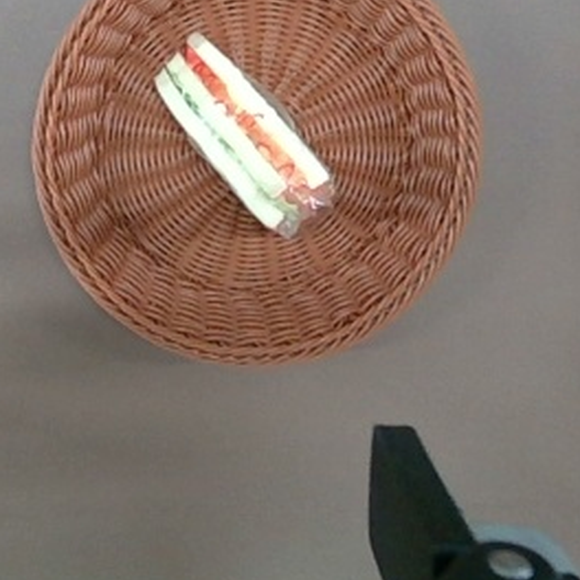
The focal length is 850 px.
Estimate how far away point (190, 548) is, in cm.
66.0
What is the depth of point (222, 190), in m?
0.604
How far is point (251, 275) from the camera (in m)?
0.614
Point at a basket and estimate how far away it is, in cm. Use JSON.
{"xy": [117, 262], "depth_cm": 59.4}
